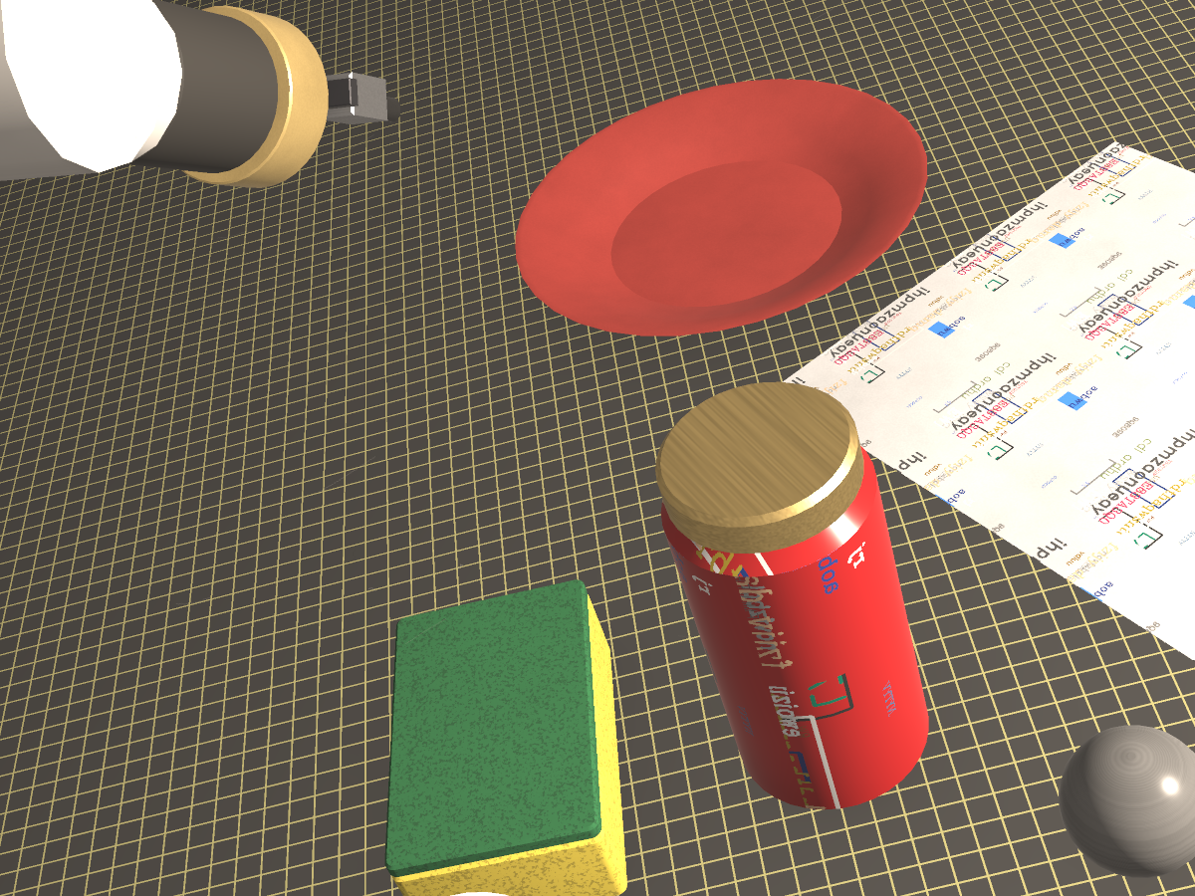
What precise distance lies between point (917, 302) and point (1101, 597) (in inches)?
7.35

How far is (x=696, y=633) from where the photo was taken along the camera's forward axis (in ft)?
2.136

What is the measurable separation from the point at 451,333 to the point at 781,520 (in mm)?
369

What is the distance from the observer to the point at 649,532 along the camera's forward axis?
696 mm

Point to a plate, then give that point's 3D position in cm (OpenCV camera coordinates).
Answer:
(721,207), at (5.9, -11.5, 83.7)

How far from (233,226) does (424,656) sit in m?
0.404

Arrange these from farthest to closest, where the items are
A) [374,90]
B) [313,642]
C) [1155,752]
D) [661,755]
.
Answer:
[374,90]
[313,642]
[661,755]
[1155,752]

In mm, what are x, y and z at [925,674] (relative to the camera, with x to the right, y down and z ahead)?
(115, 79, 610)

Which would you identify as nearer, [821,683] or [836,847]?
[821,683]

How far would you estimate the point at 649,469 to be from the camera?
0.723 m

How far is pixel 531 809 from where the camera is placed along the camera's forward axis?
0.561 metres

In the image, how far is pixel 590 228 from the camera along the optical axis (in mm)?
844

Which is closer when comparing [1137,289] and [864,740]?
[864,740]

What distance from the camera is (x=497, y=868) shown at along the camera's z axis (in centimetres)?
56.1

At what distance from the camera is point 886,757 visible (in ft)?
1.844

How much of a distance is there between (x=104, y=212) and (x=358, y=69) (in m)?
0.172

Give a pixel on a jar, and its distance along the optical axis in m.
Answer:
(795, 591), 0.502 m

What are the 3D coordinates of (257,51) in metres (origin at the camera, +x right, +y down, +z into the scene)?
(-0.137, -0.160, 0.703)

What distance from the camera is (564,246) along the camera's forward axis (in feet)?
2.727
